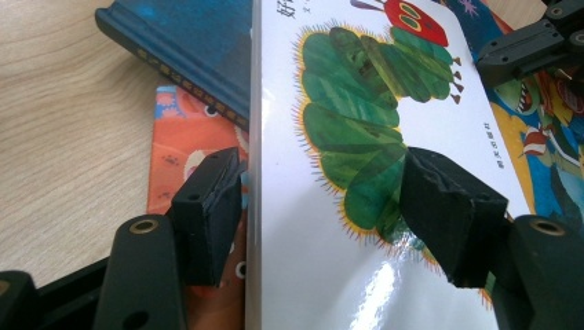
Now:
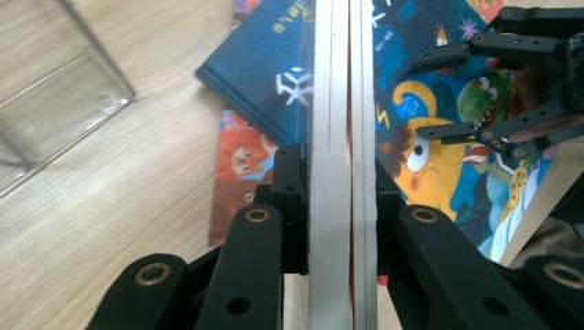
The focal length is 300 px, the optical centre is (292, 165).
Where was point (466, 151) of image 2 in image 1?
[522, 139]
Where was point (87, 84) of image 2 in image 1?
out of view
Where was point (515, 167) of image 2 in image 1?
[577, 155]
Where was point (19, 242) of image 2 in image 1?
out of view
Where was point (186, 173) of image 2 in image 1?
[83, 222]
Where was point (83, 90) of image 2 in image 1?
out of view
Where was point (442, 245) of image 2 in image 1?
on the gripper
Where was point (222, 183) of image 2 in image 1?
hidden
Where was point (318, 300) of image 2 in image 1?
moved
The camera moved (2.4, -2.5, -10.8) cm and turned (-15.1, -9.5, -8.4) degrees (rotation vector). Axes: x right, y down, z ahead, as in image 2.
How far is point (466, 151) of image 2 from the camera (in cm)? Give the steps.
In image 1: (522, 139)
Lens distortion: small
With the camera's turn undone = (522, 139) rotated by (15.1, 9.5, 8.4) degrees = (637, 91)
Shift in x = 637 − 466 = 171 px
Pixels from centre = 637 − 292 = 345 px
Depth = (focal length × move right − pixels from centre × move ahead) ÷ shift = (300 × 2.4 − 345 × (-10.8)) ÷ 171 = (720 − (-3726)) ÷ 171 = 4446 ÷ 171 = 26.0 cm
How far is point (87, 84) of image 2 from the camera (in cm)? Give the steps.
In image 1: out of view, so can't triangulate
Depth ≈ 20.9 cm
